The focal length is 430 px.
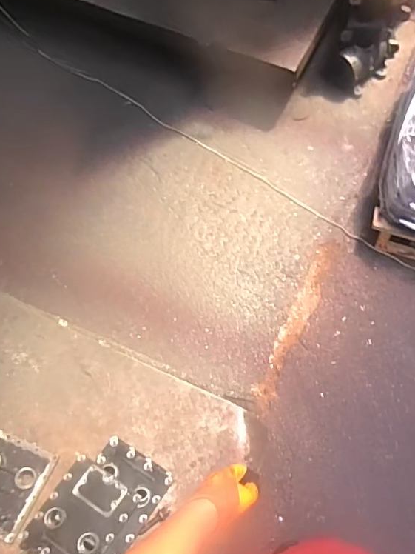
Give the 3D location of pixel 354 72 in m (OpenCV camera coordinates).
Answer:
(0.731, -0.965, 2.157)

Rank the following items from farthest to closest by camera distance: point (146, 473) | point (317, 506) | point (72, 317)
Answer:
point (72, 317) > point (317, 506) > point (146, 473)

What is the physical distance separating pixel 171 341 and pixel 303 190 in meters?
0.90

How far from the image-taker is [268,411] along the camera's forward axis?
1.49 metres

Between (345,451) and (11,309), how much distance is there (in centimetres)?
122.7

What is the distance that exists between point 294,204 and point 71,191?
37.85 inches

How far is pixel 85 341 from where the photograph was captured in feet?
4.72

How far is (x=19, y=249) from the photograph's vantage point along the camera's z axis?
1936mm

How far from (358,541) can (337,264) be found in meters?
1.04

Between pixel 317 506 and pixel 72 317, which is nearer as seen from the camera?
pixel 317 506

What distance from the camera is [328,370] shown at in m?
1.54

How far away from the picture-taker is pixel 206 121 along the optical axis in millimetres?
2239

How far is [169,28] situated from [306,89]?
0.76m

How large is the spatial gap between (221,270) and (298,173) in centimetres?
60.1

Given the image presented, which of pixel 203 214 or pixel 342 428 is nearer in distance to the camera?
pixel 342 428

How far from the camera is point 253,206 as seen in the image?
1932 millimetres

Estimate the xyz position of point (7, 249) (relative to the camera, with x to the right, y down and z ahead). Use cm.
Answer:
(-79.8, -8.4, 194.7)

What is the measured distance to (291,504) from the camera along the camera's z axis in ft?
4.37

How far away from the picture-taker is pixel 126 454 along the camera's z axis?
48.08 inches

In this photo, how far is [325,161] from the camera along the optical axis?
6.512 ft

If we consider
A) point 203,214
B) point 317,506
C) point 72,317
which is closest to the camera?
point 317,506

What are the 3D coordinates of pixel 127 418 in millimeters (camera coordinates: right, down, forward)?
(-235, 441, 1312)

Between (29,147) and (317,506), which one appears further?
(29,147)
